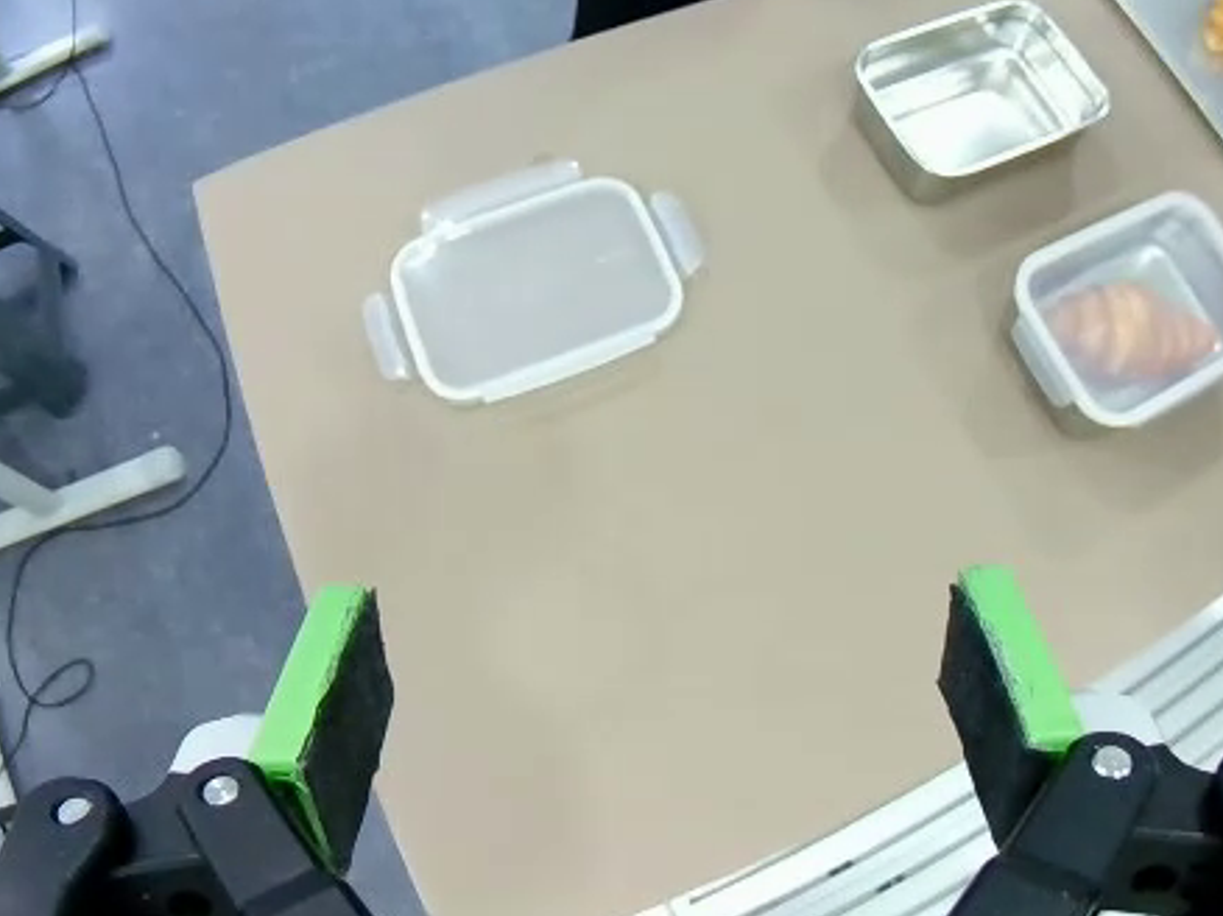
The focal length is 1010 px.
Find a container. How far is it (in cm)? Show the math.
Position in the image: (987, 85)
Edges: (940, 20), (1009, 160)
Apparent span = √((1009 - 940)² + (160 - 20)²) = 156 px
Physical span ≈ 12.3 cm
Depth = focal length × physical span / apparent span = 1010 × 12.3 / 156 = 79.6 cm
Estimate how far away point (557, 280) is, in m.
0.694
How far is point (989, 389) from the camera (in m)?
0.679
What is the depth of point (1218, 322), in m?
0.687
